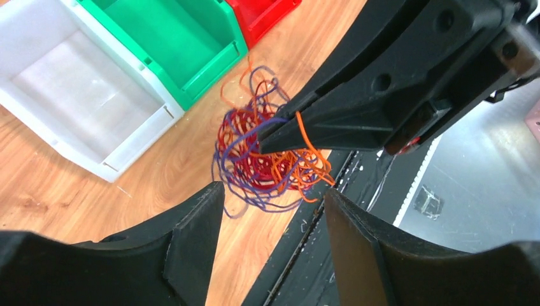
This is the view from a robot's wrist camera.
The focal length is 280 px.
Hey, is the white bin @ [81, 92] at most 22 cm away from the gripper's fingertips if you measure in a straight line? no
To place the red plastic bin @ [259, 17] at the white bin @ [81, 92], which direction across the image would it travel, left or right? left
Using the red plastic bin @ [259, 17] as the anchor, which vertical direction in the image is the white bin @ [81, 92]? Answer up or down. down
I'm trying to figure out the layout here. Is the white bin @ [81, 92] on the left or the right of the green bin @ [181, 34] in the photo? left
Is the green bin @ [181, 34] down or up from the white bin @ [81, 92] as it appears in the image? up
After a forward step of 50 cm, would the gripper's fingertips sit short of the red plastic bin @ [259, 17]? no
